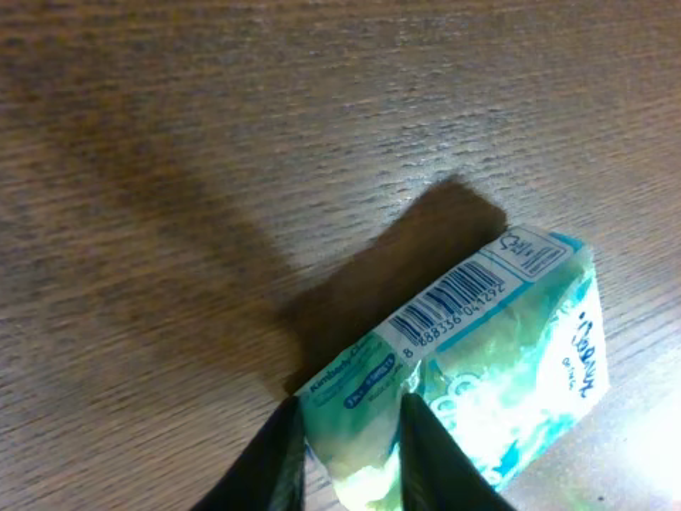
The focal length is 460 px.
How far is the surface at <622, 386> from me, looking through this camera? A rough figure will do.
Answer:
Approximately 20 centimetres.
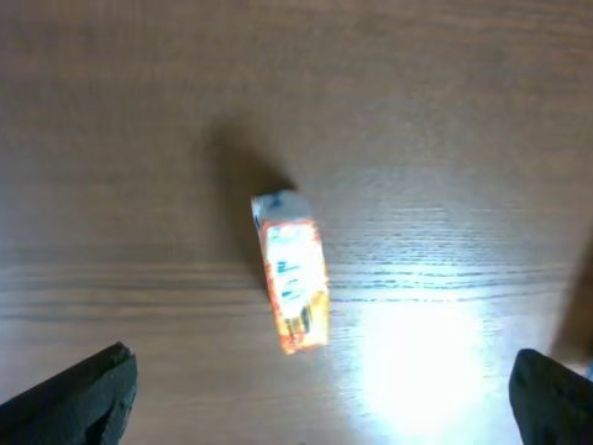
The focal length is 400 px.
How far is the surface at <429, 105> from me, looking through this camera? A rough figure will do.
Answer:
Approximately 23 centimetres.
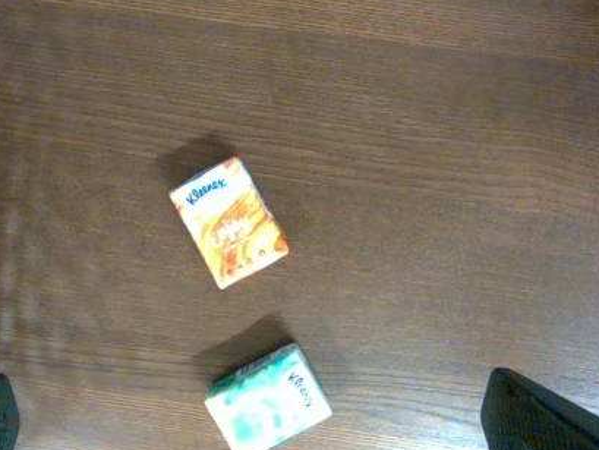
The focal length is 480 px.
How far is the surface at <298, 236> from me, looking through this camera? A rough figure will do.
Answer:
Approximately 35 centimetres.
